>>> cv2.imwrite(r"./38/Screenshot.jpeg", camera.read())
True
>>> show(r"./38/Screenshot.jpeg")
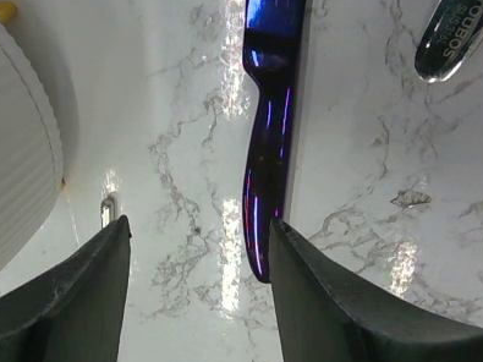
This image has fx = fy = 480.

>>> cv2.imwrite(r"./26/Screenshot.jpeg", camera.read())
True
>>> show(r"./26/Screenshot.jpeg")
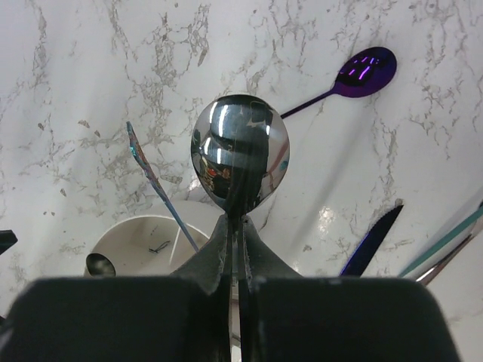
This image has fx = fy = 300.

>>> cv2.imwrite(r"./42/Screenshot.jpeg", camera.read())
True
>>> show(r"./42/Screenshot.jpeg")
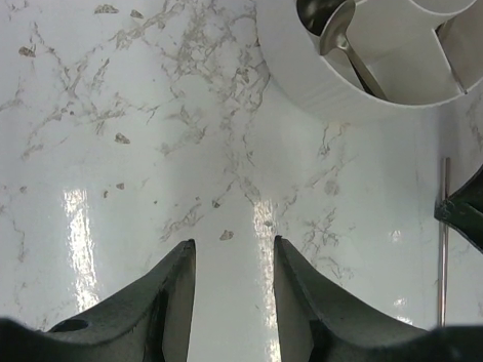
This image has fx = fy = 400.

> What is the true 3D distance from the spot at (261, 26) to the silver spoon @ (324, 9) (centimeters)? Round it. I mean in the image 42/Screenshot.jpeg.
7 centimeters
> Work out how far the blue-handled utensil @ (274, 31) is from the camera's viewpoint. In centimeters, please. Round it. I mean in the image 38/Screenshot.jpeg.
15 centimeters
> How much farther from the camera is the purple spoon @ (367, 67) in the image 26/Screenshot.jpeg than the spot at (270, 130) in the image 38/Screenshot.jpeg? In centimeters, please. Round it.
8 centimeters
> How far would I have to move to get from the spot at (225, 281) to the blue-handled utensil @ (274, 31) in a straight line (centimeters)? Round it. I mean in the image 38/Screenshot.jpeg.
13 centimeters
